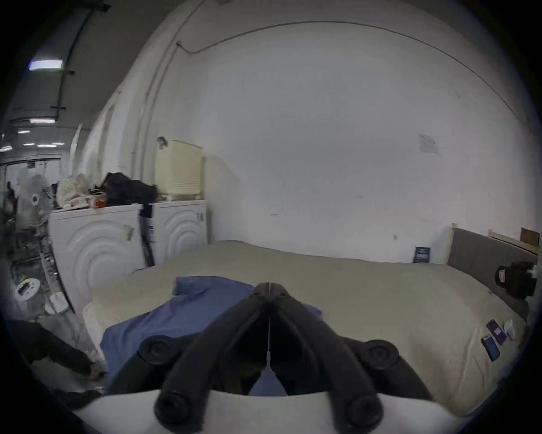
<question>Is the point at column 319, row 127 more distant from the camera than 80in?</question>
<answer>no</answer>
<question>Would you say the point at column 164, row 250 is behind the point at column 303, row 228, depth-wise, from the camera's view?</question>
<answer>no</answer>
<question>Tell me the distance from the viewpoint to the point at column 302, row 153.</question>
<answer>approx. 45.2in</answer>
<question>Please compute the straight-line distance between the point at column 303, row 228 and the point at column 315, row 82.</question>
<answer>approx. 50.0in</answer>
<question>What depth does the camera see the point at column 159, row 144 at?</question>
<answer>approx. 41.7in</answer>
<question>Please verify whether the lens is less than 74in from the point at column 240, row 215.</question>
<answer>yes</answer>
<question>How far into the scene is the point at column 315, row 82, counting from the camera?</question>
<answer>approx. 40.2in</answer>
